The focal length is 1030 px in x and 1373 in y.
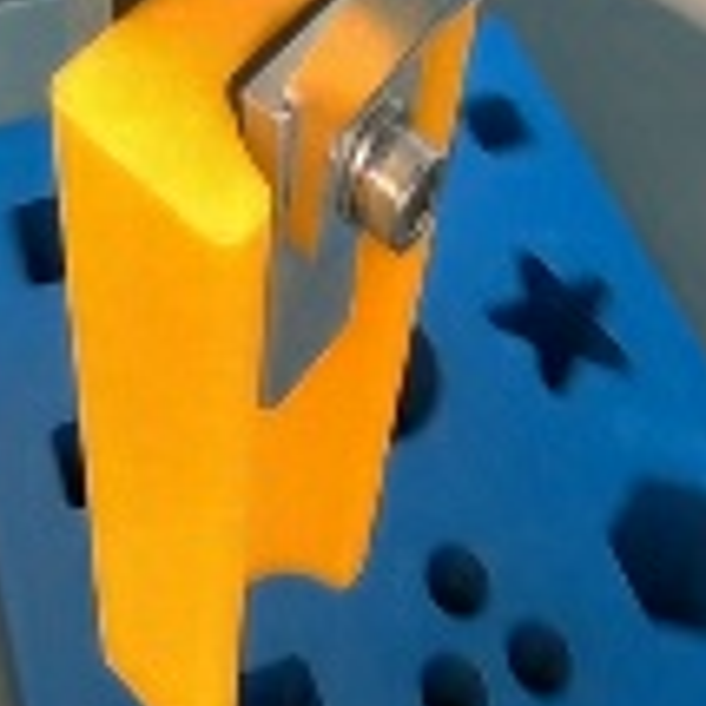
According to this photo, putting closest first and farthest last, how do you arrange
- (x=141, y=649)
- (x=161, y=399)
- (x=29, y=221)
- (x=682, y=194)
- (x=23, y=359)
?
(x=161, y=399) → (x=141, y=649) → (x=23, y=359) → (x=29, y=221) → (x=682, y=194)

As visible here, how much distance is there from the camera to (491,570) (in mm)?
297

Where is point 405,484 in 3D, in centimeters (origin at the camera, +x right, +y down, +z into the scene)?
(1.5, 2.9, 30.7)

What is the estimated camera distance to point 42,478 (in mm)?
280

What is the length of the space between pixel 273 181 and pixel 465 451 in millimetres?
209

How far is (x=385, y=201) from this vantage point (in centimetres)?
11.4

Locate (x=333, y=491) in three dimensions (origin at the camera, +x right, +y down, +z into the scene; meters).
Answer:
(-0.004, 0.019, 0.185)

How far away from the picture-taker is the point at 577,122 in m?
0.453

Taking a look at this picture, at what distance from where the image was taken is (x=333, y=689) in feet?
0.879

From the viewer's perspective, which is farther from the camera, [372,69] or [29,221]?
[29,221]

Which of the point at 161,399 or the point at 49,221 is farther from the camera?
the point at 49,221

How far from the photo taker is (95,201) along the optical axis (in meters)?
0.121

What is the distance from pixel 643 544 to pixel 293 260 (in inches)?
9.53

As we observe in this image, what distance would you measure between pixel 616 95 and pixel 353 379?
30.0 cm

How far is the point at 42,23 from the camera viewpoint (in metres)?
0.455

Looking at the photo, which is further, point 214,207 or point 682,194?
point 682,194

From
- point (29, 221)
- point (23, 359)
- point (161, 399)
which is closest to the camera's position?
point (161, 399)

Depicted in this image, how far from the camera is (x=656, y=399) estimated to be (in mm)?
342

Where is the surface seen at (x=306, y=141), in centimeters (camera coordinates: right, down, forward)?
(-0.5, -1.7, 11.4)

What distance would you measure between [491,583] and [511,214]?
0.372 feet

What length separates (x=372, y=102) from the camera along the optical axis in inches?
4.40

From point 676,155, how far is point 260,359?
12.83 inches

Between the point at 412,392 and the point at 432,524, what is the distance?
0.055 metres
